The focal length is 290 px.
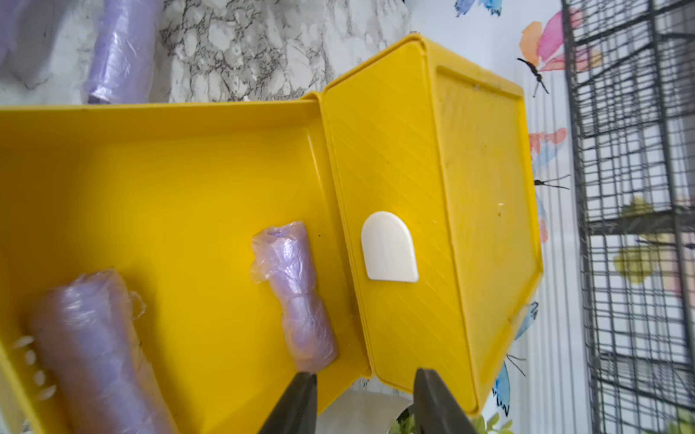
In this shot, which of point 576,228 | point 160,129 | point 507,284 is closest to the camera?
point 160,129

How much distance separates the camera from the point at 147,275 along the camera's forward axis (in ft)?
0.559

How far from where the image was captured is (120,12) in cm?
21.9

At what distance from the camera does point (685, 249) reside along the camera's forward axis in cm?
26.7

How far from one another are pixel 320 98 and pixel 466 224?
0.110 metres

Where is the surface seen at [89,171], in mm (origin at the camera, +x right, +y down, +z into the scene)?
(-136, -22, 158)

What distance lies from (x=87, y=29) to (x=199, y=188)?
15.7 centimetres

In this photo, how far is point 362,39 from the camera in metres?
0.475

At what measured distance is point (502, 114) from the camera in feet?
0.742

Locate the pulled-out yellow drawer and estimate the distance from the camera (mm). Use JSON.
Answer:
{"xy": [166, 183], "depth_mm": 182}

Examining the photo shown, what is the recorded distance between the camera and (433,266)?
0.148 meters

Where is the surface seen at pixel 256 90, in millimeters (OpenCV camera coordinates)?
(-99, -129, 326)

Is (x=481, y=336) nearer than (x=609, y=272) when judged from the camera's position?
Yes

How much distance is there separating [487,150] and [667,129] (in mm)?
254

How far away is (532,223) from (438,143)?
0.194 meters

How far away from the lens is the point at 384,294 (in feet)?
0.567

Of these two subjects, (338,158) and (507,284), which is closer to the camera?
(338,158)

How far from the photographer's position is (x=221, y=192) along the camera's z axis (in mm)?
203
